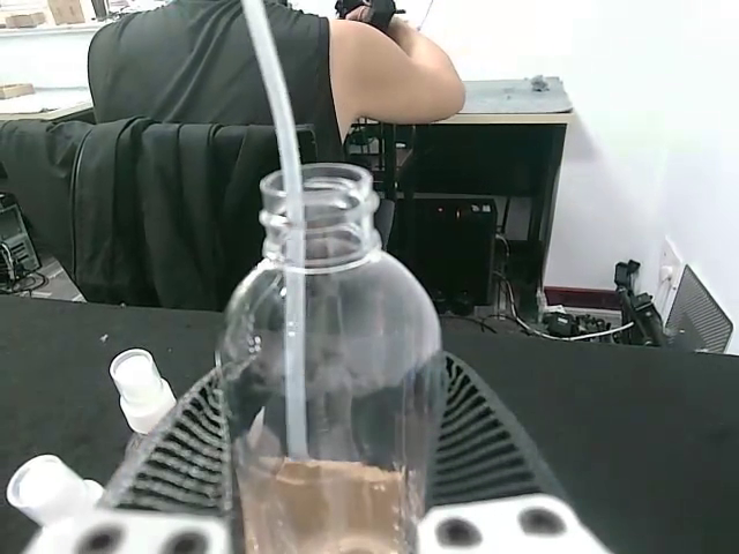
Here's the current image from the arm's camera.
How far away does the surface at (479,152) sit from the point where this was shot?
About 1627 millimetres from the camera.
Quick check: how far is the surface at (107,94) from the surface at (546,536)?
Somewhere around 744 millimetres.
Tell me the distance from the camera to the surface at (708,294).
The depth is 1093 millimetres.
What's the 3D distance the surface at (695,263) to the surface at (479,152)?
Just about 684 millimetres.
